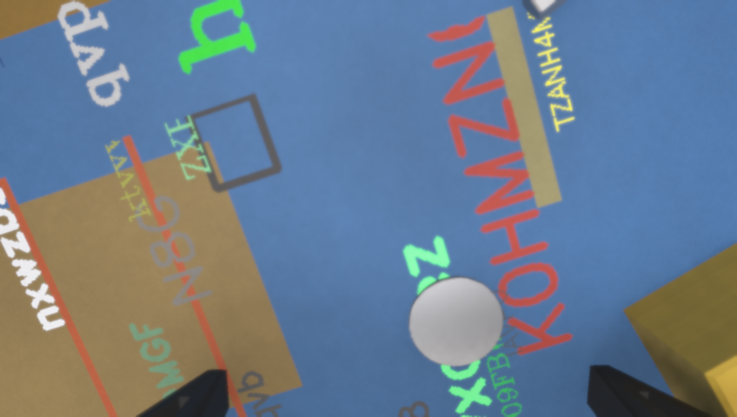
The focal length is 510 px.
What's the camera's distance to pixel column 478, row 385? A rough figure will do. 14 cm.
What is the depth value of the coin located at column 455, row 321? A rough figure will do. 13 cm.
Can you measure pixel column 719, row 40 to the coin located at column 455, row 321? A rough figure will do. 9 cm.
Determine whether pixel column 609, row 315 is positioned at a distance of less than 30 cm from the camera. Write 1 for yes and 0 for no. 1
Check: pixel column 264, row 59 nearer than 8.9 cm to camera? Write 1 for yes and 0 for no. 0
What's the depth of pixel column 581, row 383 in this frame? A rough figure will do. 14 cm.
